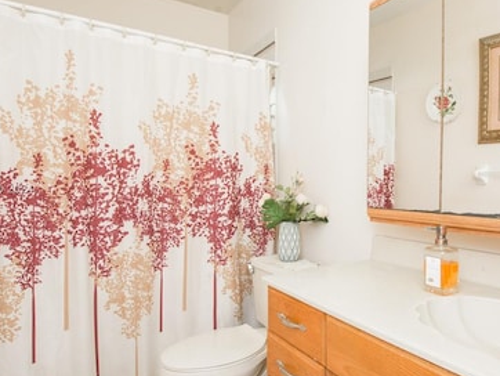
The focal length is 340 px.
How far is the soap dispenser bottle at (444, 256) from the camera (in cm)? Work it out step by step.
Edges: (441, 225), (441, 294)
Real size: about 20.7 cm
Apparent size = 294 - 225 = 69 px
Distance = focal length * real size / apparent size = 340 * 20.7 / 69 = 102.0 cm
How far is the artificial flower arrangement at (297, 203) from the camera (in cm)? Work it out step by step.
Edges: (260, 210), (327, 210)
Real size: about 35.3 cm
Apparent size = 327 - 260 = 67 px
Distance = focal length * real size / apparent size = 340 * 35.3 / 67 = 179.1 cm
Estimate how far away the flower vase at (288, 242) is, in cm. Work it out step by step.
Edges: (288, 221), (288, 262)
Real size: about 21.3 cm
Apparent size = 262 - 221 = 41 px
Distance = focal length * real size / apparent size = 340 * 21.3 / 41 = 176.6 cm
